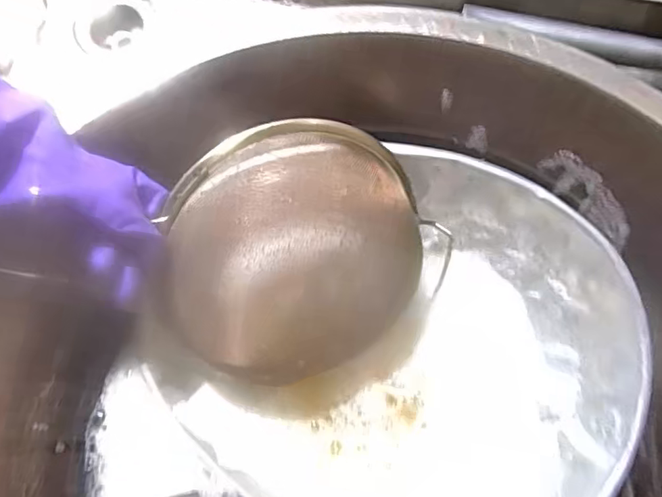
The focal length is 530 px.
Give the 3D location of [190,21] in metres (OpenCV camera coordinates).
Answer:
(-0.149, -0.240, 0.557)

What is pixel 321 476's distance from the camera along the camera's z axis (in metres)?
0.547

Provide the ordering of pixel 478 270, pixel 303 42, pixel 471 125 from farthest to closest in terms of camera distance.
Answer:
pixel 478 270
pixel 471 125
pixel 303 42

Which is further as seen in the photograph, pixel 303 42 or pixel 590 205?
pixel 590 205

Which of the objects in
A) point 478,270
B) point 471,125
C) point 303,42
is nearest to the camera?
point 303,42

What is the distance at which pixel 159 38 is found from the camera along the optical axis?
567 mm

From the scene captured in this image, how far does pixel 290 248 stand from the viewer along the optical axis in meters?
0.551

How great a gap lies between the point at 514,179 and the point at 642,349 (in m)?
0.205

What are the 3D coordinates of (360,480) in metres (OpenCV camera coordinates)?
(0.030, 0.238, 0.551)

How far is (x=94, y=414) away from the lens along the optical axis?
51.6 centimetres

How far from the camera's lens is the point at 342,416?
1.862ft

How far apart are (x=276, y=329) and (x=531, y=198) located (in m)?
0.293

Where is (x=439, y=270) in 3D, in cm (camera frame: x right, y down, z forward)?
(12.1, 2.5, 61.2)

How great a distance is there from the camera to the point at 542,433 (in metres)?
0.579

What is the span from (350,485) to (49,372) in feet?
1.034

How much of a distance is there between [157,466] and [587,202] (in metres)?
0.501

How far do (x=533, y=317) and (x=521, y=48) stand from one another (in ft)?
0.924

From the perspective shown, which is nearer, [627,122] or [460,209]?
[627,122]

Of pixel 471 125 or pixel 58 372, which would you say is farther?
pixel 471 125

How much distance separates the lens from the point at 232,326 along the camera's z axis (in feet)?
1.798

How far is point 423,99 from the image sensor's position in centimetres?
52.9

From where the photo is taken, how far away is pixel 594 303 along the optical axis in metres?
0.569

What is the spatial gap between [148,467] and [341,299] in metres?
0.253
